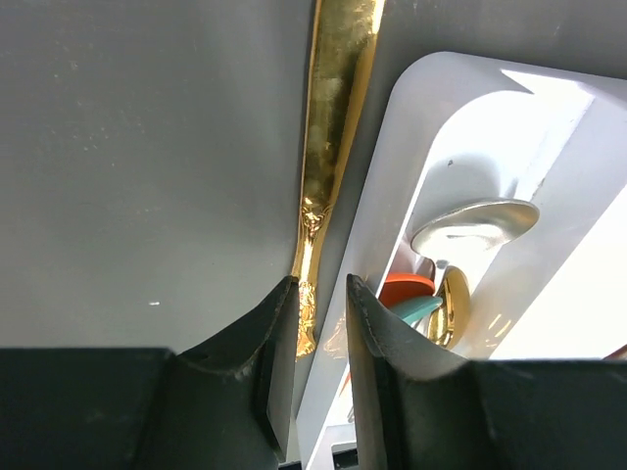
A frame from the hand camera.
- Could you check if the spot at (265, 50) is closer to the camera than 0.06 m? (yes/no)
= no
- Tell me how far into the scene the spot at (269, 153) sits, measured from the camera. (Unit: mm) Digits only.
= 136
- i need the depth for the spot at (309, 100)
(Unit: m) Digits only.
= 0.125
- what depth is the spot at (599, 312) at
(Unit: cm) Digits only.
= 25.3
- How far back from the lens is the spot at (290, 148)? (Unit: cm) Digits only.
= 13.7
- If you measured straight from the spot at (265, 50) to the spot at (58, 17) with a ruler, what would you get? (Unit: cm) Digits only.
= 5.5
